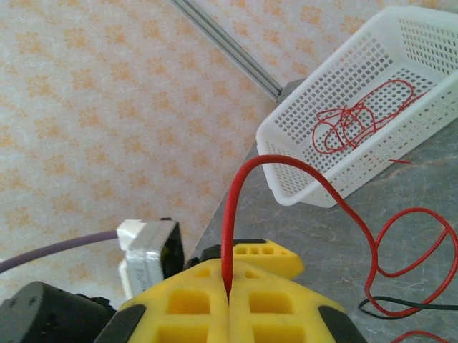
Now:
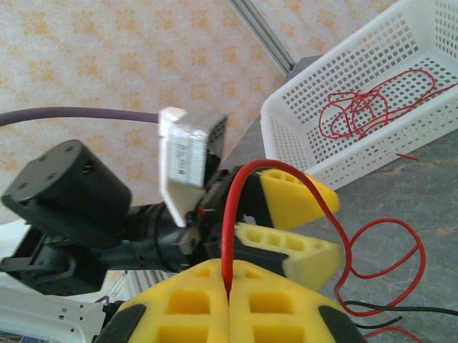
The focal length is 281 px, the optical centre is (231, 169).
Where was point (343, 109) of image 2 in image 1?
[333, 125]
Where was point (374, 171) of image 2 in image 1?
[372, 179]
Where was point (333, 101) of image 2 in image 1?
[323, 118]
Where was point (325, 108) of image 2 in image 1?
[316, 127]
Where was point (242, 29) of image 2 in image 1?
[228, 64]
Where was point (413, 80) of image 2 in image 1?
[394, 90]
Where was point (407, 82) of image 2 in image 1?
[388, 92]
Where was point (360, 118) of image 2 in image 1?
[350, 131]
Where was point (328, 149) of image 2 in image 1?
[325, 164]
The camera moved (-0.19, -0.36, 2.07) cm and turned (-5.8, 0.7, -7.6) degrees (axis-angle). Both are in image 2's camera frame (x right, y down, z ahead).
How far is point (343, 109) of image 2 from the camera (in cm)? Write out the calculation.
Match in image 1: (333, 125)
Lens distortion: small
With the camera's turn undone = (333, 125) rotated by (5.8, -0.7, 7.6) degrees = (338, 110)
Disparity in x = 338 − 343 = -5 px, too small to triangulate
Depth ≈ 55.6 cm
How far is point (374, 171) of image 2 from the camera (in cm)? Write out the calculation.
Match in image 1: (372, 179)
Lens distortion: small
With the camera's turn undone = (372, 179) rotated by (5.8, -0.7, 7.6) degrees = (367, 169)
Disparity in x = 367 − 374 = -7 px, too small to triangulate
Depth ≈ 44.7 cm
